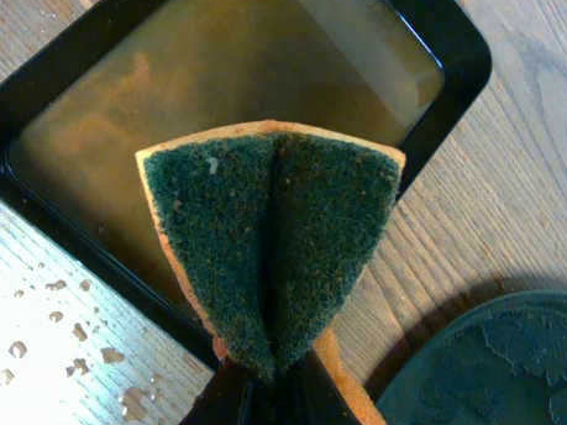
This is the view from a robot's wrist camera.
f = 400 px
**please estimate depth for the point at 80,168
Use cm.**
About 21.7 cm.

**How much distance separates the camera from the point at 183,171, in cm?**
Maybe 7.3 cm.

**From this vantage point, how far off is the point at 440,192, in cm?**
It's roughly 30.7 cm from the lens.

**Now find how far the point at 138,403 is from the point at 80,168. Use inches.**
roughly 5.4 in

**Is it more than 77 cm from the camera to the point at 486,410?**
No

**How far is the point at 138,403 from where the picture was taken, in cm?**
About 22.8 cm.

